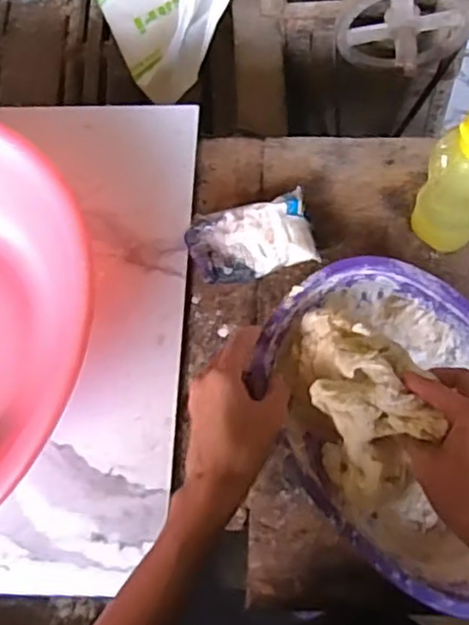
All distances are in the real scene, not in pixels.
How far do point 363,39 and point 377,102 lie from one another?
24.5 centimetres

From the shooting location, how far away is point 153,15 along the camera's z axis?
106.6cm

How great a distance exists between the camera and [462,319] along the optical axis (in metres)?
0.614

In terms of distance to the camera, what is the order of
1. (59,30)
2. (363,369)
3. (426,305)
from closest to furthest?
(363,369) < (426,305) < (59,30)

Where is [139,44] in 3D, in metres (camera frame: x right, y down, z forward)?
(-0.159, -0.453, 1.078)

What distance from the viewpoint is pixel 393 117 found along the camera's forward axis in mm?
1182

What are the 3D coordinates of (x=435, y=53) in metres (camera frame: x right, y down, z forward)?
(0.318, -0.410, 0.985)

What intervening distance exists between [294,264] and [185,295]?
117 millimetres

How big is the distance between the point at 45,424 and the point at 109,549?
151mm

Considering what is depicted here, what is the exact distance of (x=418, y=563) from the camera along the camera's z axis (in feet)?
1.914

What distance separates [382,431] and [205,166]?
1.164 ft

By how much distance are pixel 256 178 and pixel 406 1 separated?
372mm

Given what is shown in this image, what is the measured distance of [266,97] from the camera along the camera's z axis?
1021 millimetres

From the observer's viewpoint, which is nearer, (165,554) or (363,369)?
(165,554)

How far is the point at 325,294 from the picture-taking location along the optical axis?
2.072 feet

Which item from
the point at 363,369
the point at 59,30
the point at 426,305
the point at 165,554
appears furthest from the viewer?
the point at 59,30

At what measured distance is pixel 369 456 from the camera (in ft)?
1.814

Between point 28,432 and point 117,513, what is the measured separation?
135 mm

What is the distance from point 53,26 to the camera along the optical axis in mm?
1254

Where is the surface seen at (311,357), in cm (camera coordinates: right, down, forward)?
(7.0, 3.7, 59.9)

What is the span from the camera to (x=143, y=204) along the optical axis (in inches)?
28.74

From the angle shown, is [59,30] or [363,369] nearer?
[363,369]
